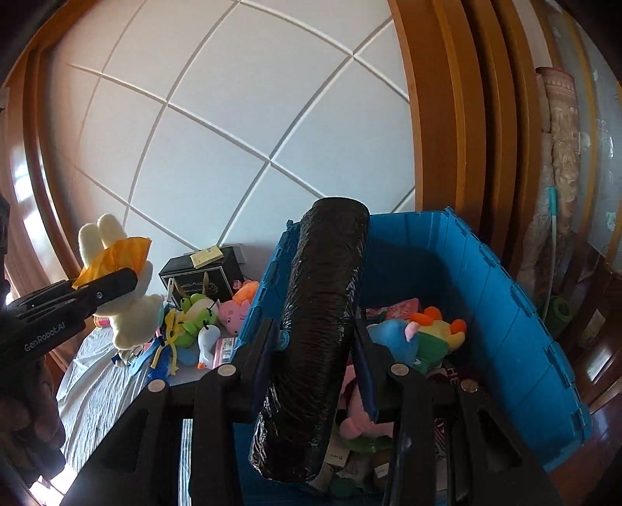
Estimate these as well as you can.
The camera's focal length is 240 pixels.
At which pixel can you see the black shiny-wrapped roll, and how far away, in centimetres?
(x=314, y=335), 10.3 cm

